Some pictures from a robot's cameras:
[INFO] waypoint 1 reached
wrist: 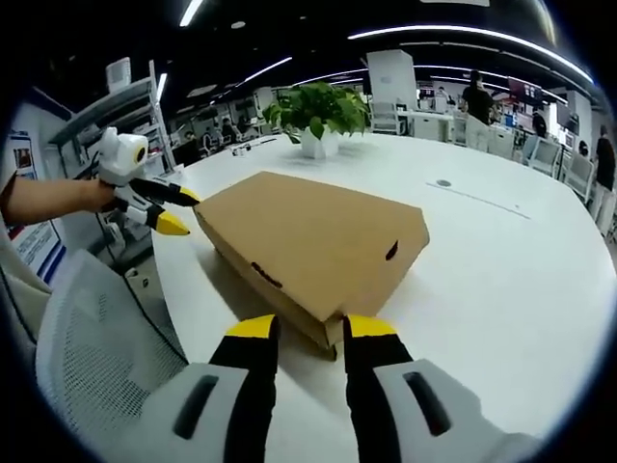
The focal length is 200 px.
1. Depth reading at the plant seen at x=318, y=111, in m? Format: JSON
{"value_m": 0.587}
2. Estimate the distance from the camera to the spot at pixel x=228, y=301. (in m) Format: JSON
{"value_m": 0.244}
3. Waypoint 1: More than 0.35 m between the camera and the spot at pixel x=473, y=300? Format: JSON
{"value": false}
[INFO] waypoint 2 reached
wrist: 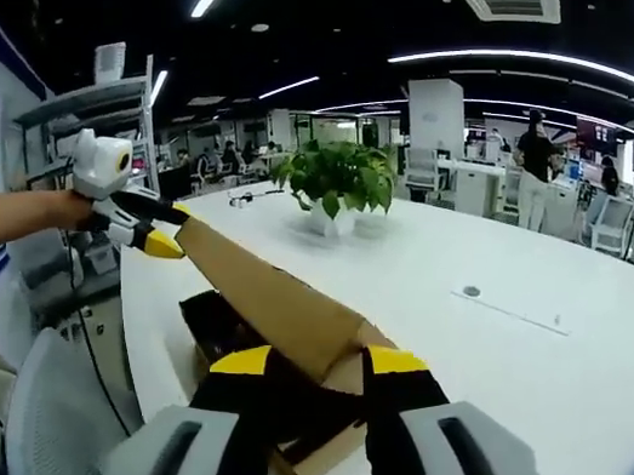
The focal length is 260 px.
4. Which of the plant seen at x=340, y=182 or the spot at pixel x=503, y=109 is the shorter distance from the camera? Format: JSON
{"value": "plant seen at x=340, y=182"}
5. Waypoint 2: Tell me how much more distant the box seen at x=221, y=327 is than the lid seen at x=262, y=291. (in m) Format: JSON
{"value_m": 0.229}
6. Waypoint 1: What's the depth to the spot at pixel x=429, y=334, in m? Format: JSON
{"value_m": 0.161}
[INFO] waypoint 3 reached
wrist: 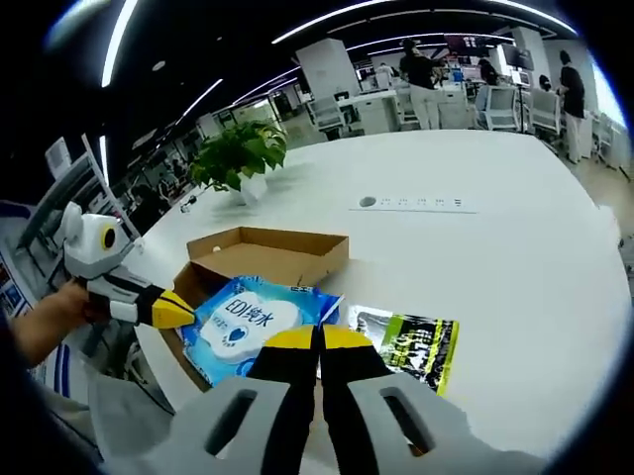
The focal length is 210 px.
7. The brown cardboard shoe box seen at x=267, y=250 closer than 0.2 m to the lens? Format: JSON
{"value": false}
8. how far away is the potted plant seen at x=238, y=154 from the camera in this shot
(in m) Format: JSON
{"value_m": 0.602}
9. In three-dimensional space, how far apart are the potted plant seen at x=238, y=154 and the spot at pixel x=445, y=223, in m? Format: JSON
{"value_m": 0.608}
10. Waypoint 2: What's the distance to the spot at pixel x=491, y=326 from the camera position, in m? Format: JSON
{"value_m": 0.354}
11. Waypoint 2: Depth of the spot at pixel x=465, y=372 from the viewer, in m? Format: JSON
{"value_m": 0.282}
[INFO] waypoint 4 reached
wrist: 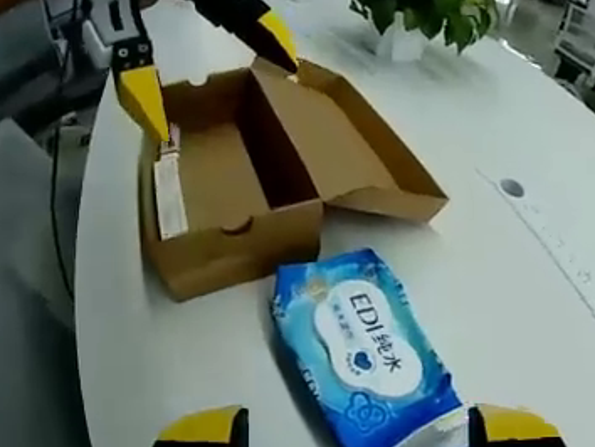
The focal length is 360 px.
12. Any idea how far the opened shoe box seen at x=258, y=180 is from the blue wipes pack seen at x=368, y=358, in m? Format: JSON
{"value_m": 0.269}
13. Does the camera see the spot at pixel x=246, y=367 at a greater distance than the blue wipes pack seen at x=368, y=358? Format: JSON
{"value": true}
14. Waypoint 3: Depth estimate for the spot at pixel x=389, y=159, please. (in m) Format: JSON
{"value_m": 0.629}
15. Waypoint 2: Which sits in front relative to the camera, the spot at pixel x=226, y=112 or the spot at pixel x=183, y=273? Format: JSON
{"value": "spot at pixel x=183, y=273"}
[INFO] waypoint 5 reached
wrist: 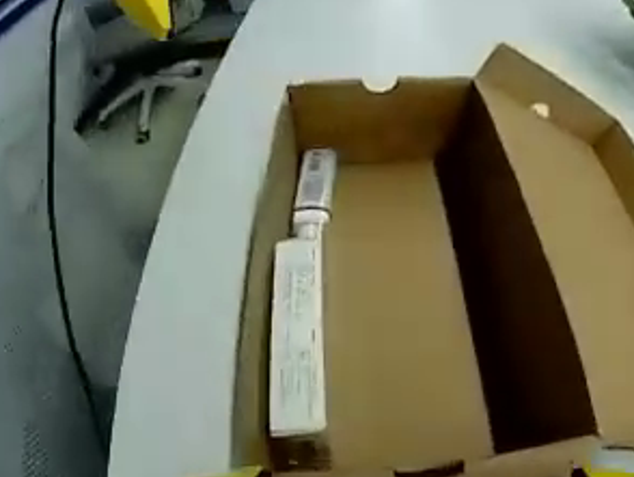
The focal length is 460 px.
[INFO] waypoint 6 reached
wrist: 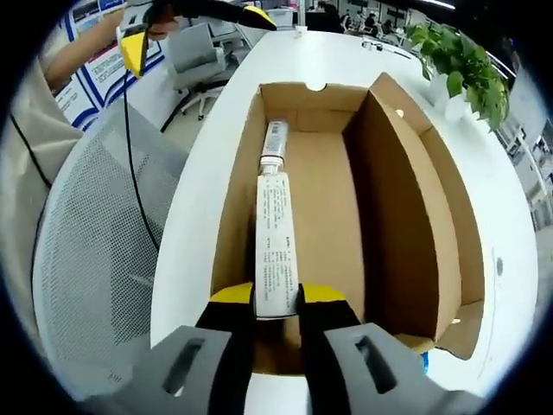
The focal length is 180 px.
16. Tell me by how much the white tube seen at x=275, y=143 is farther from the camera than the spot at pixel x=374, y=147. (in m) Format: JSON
{"value_m": 0.033}
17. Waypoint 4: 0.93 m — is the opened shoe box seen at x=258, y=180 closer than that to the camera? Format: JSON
{"value": true}
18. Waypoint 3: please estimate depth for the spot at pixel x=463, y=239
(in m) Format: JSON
{"value_m": 0.299}
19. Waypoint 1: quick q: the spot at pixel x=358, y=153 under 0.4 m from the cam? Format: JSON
{"value": false}
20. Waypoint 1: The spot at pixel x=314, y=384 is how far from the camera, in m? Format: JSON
{"value_m": 0.145}
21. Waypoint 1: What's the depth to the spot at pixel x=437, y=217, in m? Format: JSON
{"value_m": 0.318}
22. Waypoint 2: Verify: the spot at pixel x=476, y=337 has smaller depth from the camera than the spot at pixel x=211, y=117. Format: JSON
{"value": true}
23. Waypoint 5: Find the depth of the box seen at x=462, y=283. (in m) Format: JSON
{"value_m": 0.312}
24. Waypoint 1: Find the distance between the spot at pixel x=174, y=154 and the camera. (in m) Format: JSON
{"value_m": 2.151}
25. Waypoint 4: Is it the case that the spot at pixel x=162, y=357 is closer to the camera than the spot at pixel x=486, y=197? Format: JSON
{"value": true}
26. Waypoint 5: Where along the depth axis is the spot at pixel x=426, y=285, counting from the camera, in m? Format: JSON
{"value_m": 0.315}
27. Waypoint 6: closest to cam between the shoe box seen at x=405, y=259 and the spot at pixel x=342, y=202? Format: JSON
{"value": "shoe box seen at x=405, y=259"}
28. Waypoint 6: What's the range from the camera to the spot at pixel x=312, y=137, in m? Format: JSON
{"value_m": 0.268}
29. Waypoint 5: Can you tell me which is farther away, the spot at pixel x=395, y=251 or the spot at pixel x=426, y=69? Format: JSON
{"value": "spot at pixel x=426, y=69"}
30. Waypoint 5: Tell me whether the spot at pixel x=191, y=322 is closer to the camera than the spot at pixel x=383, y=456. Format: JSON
{"value": false}
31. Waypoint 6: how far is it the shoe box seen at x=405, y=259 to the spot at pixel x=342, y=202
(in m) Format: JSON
{"value_m": 0.106}
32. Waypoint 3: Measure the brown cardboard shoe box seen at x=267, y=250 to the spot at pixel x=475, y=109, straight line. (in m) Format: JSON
{"value_m": 2.625}
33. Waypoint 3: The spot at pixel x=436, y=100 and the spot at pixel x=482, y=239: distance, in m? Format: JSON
{"value_m": 2.515}
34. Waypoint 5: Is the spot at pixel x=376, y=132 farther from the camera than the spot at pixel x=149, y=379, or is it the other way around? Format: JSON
{"value": "spot at pixel x=376, y=132"}
